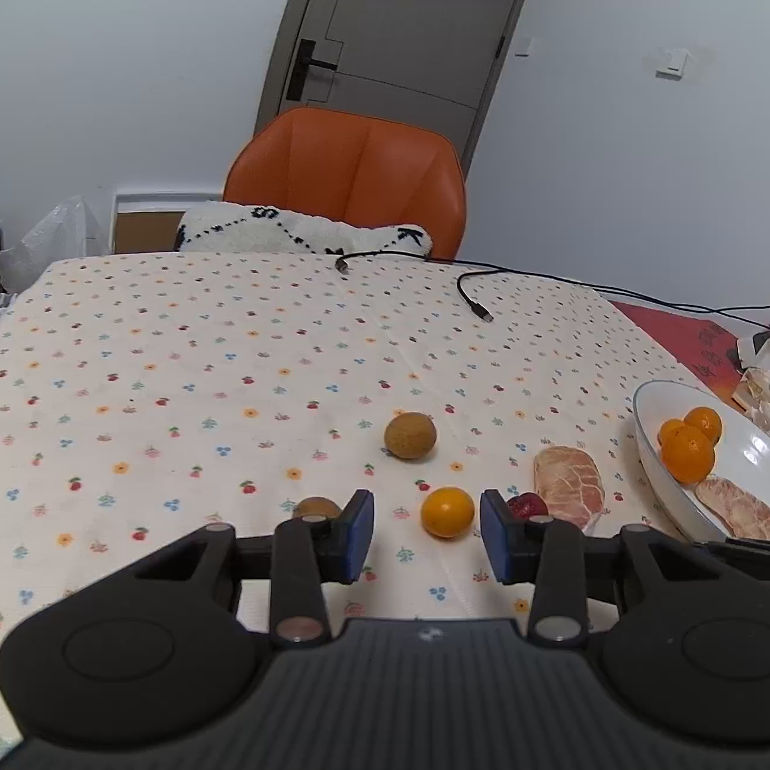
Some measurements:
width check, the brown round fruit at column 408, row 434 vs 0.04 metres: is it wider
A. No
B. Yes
A.
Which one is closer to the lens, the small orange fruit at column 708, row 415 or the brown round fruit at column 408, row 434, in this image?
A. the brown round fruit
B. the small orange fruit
A.
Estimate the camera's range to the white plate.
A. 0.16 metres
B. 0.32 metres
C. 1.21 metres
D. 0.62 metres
B.
